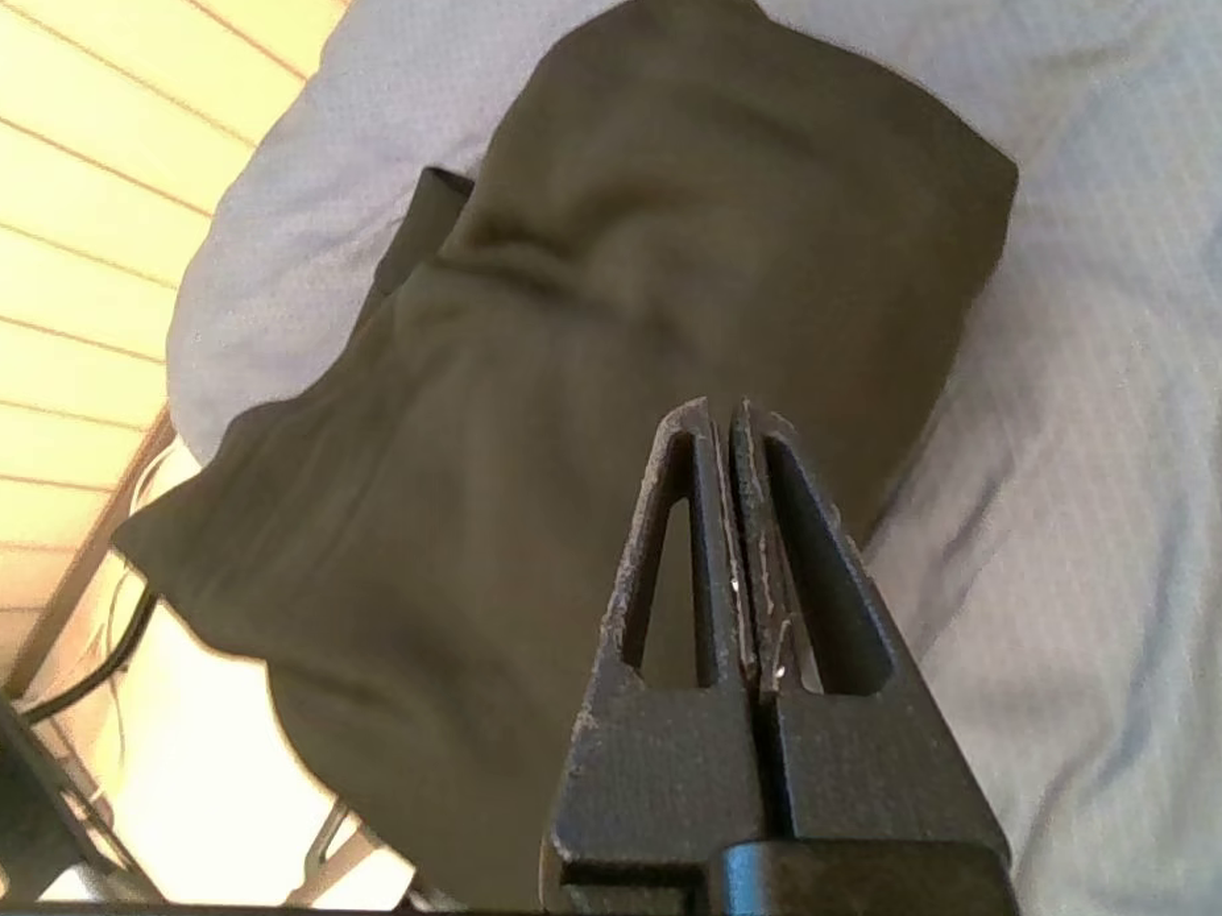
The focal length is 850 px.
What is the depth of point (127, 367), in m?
1.287
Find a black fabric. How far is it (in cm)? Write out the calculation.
Location: (724, 243)
Opposite edges: (297, 750), (902, 79)
Span in pixels = sqrt((902 - 297)^2 + (750 - 79)^2) = 903 px
Physical span ≈ 31.1 cm
Depth = focal length * physical span / span in pixels = 850 * 31.1 / 903 = 29.3 cm
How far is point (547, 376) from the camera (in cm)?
29.0
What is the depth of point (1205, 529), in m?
0.280
